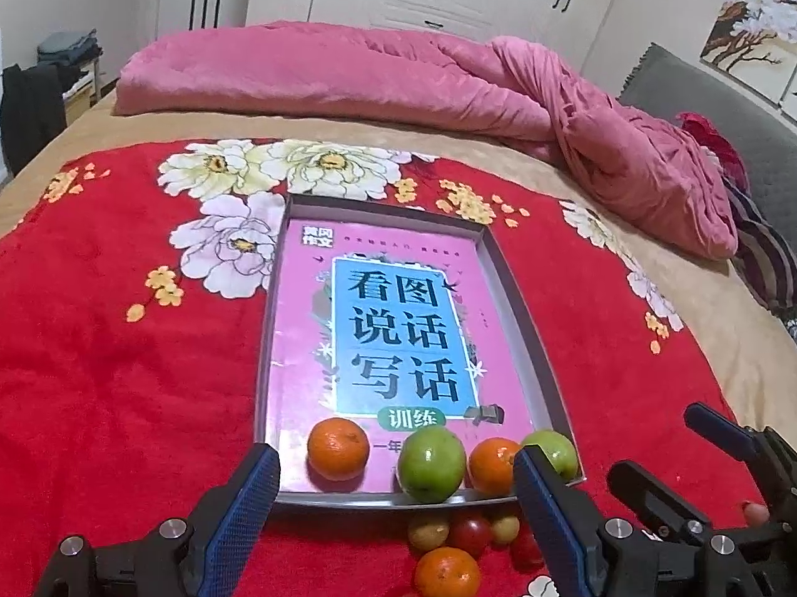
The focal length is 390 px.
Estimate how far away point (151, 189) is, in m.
0.354
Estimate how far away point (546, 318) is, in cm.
39.8
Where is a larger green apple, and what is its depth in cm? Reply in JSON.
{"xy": [433, 457], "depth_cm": 22.6}
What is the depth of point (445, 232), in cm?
42.9
